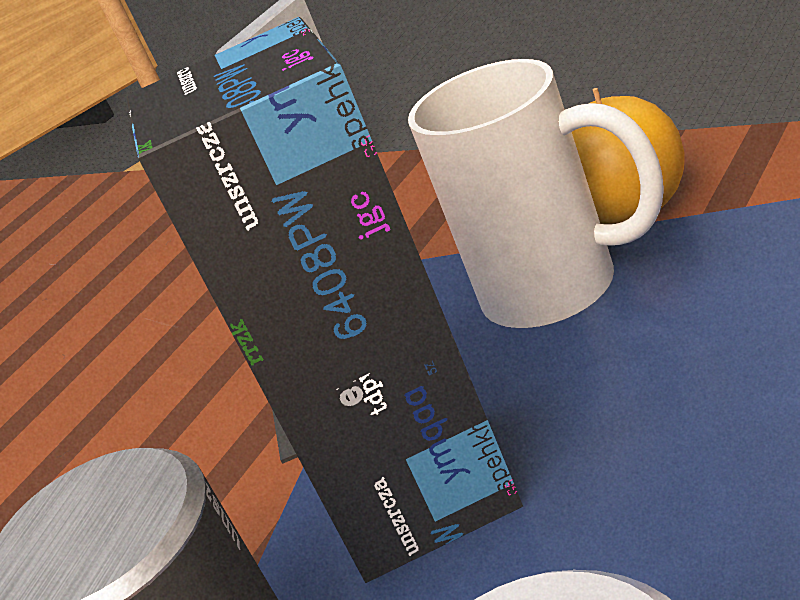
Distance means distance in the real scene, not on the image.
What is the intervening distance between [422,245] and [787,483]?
286 mm

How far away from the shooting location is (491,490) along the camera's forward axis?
440 millimetres

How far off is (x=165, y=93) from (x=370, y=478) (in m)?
0.154

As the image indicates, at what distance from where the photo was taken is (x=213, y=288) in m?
0.374

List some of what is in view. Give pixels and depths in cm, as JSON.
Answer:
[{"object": "mug", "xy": [526, 189], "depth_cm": 50.7}]

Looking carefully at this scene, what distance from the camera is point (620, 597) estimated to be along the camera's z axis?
23.6 cm

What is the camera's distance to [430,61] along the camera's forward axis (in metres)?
2.890

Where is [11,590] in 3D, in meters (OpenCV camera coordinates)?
(-0.112, 0.083, 0.333)

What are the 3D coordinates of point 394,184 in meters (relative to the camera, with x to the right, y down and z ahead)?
(-0.003, -0.073, 0.728)

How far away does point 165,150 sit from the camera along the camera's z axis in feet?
1.149

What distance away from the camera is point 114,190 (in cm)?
89.9

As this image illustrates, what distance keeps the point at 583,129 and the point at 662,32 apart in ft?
6.842

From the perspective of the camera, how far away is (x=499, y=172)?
501mm

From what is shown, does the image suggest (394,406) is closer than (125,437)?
Yes

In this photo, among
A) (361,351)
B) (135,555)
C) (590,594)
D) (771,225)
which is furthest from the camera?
(771,225)

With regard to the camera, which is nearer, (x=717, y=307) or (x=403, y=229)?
(x=403, y=229)

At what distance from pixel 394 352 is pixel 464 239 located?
0.469ft

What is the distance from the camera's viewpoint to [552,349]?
0.526 meters
